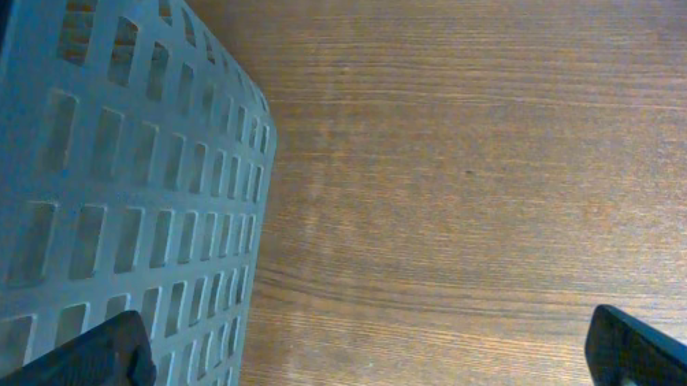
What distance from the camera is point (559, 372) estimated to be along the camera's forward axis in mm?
313

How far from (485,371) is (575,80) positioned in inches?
9.14

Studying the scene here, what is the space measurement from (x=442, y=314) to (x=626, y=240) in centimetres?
14.4

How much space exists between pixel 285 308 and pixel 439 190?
0.158 meters

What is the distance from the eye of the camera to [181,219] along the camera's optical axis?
9.22 inches

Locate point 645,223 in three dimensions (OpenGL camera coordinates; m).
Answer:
(0.219, -0.023, -0.308)

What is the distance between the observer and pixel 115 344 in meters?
0.089

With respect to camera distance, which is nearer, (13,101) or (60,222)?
(13,101)

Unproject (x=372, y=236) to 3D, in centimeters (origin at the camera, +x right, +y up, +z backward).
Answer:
(2.4, -3.4, -35.8)

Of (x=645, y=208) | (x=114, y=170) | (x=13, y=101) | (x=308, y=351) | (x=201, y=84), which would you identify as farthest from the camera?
(x=308, y=351)

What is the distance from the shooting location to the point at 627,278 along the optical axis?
30.7 centimetres

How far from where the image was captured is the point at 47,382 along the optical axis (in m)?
0.072

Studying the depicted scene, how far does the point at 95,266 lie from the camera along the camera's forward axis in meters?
0.175

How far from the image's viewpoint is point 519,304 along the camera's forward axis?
0.325 metres

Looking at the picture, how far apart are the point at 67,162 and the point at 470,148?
0.273 meters

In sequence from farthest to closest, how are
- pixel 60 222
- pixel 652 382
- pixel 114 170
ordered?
pixel 114 170, pixel 60 222, pixel 652 382

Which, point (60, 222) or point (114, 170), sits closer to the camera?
point (60, 222)

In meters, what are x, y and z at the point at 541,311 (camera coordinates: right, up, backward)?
(0.146, -0.087, -0.320)

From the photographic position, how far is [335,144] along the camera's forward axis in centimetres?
37.4

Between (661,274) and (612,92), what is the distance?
138mm

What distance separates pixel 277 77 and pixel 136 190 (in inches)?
8.90

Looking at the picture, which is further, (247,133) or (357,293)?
(357,293)

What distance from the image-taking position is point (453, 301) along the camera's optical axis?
337 millimetres
